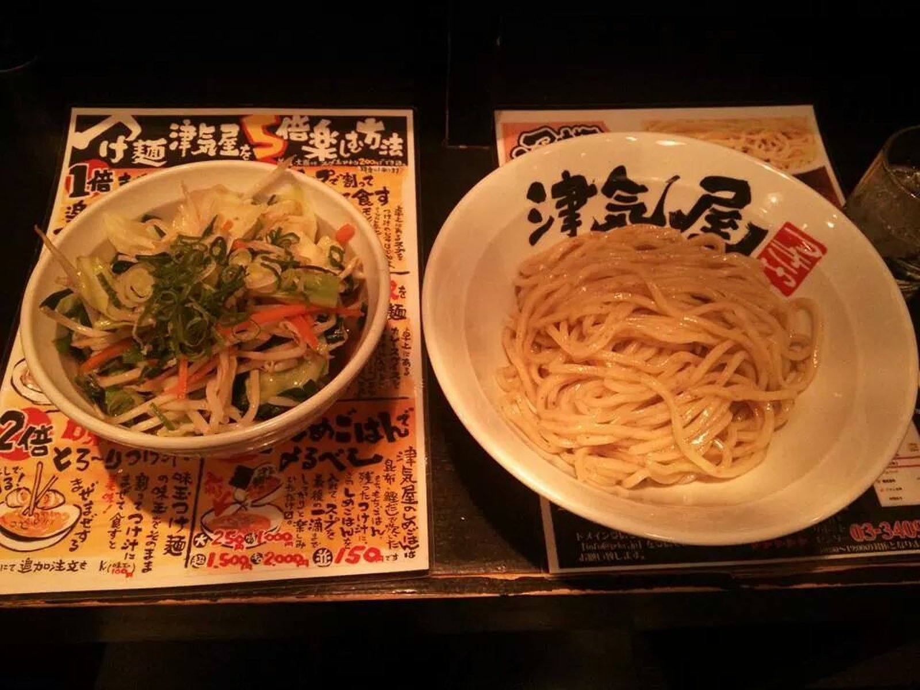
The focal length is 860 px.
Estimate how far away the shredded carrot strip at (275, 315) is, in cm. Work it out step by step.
Edge pixels: (249, 318), (308, 308)
Real size: about 2.6 cm
Size in the image = sqrt((308 - 249)^2 + (318 - 308)^2) = 60 px
Distance from the camera = focal length * real size / size in the image = 860 * 2.6 / 60 = 37.3 cm
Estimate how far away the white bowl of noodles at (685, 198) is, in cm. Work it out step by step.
Edge pixels: (424, 340), (916, 340)
Real size: about 24.4 cm
Size in the image = 916 - 424 = 492 px
Distance from the camera = focal length * real size / size in the image = 860 * 24.4 / 492 = 42.7 cm
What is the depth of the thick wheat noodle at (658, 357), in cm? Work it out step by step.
Edge pixels: (503, 351), (817, 351)
Real size: about 15.6 cm
Size in the image = 817 - 503 = 314 px
Distance from the camera = focal length * real size / size in the image = 860 * 15.6 / 314 = 42.7 cm
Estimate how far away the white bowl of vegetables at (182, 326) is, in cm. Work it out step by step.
Edge pixels: (20, 307), (388, 307)
Real size: about 16.2 cm
Size in the image = 388 - 20 = 368 px
Distance from the camera = focal length * real size / size in the image = 860 * 16.2 / 368 = 37.9 cm
